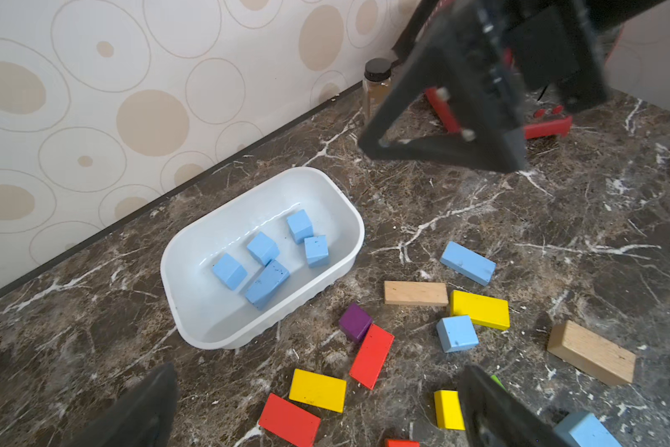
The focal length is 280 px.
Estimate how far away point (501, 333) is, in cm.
33.1
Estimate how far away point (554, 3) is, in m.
0.089
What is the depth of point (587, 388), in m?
0.295
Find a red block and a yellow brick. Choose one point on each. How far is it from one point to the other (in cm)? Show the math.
Red block: at (286, 421), depth ~ 29.6 cm
Yellow brick: at (446, 397), depth ~ 27.9 cm
Difference in the image plane ~ 16.4 cm
Depth difference = 29.6 - 27.9 = 1.7 cm
Total distance = sqrt(difference in the image plane**2 + depth difference**2) = sqrt(16.4**2 + 1.7**2) = 16.5 cm
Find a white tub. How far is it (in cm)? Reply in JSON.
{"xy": [216, 319], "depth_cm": 37.5}
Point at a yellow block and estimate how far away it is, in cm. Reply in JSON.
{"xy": [488, 310], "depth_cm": 33.2}
